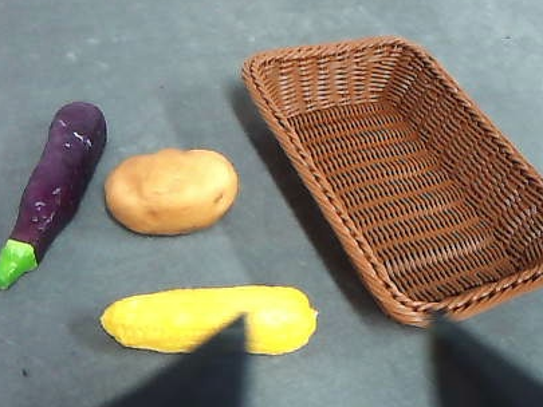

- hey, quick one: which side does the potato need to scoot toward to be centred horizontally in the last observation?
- right
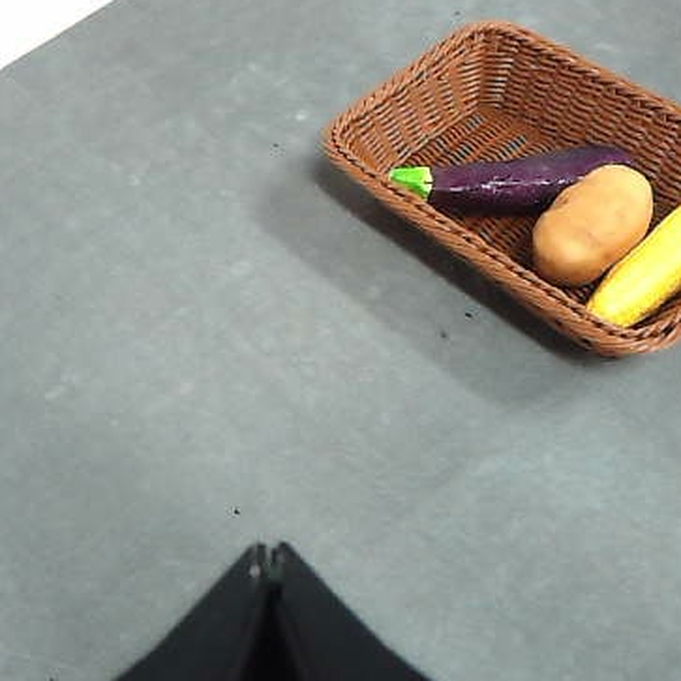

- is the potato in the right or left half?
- right
